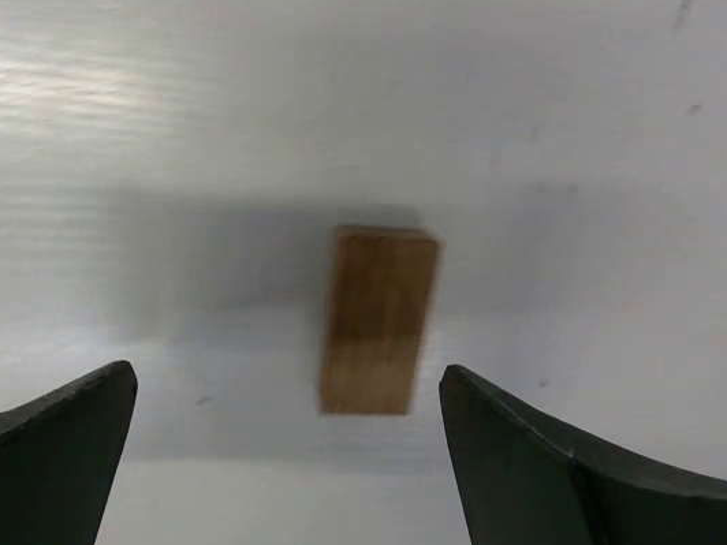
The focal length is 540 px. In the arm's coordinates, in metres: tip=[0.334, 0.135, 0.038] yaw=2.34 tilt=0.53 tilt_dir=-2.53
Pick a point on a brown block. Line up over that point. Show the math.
Brown block: at (383, 265)
Where the gripper would land: (281, 339)
Offset right in the image ≈ 0.028 m
Offset up in the image ≈ 0.029 m
Image right, in the arm's axes = (cos(yaw), sin(yaw)) = (cos(2.34), sin(2.34)) = (-0.696, 0.718)
Image up, in the arm's axes = (-sin(yaw), cos(yaw)) = (-0.718, -0.696)
Move = offset right * image right + offset up * image up = 0.028 * (-0.696, 0.718) + 0.029 * (-0.718, -0.696) = (-0.040, 0.000) m
Target = tip + move = (0.334, 0.135) + (-0.040, 0.000) = (0.294, 0.135) m
Length of the move = sqrt((-0.040)^2 + 0.000^2) = 0.040 m
Already lined up (within 0.02 m)? 0.040 >= 0.02, so no
